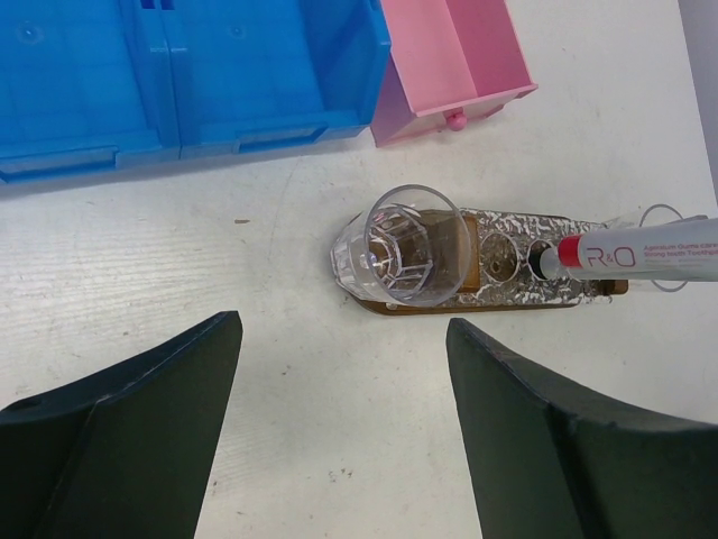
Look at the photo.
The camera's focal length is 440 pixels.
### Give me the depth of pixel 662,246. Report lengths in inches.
11.1 inches

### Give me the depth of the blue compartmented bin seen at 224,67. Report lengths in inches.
14.6 inches

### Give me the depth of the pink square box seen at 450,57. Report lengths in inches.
18.5 inches

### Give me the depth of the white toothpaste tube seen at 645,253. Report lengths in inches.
11.5 inches

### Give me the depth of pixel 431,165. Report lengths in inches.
17.8 inches

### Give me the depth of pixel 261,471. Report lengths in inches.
14.0 inches

